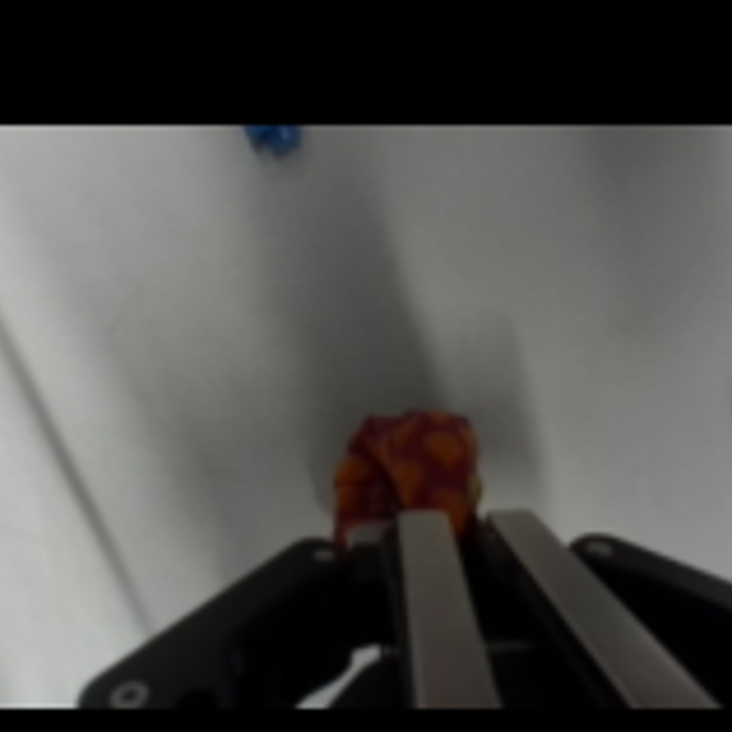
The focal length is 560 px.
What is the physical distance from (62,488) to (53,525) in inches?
0.61

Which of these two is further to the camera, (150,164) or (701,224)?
(701,224)

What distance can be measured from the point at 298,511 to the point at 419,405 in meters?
0.059

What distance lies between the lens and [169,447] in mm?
194

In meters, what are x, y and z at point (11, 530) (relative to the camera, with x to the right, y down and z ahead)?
(-0.132, 0.061, 0.192)

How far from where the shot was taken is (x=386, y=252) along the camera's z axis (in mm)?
193

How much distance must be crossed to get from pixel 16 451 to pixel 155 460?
5.0 cm

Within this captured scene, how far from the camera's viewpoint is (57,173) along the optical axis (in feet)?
0.583

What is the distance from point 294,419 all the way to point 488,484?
0.249 feet

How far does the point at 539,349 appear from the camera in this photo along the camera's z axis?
0.666 feet

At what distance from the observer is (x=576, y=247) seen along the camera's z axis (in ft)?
0.653

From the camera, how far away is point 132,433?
0.192 meters

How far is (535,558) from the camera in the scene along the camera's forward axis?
10.1 cm

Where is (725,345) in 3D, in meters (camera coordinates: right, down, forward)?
(0.124, -0.006, 0.210)

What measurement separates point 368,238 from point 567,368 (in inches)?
3.27

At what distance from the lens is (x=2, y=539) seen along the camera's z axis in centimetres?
19.2

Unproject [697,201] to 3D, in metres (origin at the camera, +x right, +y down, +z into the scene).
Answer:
(0.107, -0.053, 0.201)

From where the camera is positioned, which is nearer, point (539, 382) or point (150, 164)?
point (150, 164)

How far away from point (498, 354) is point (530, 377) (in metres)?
0.015

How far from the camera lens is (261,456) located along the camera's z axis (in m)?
0.198
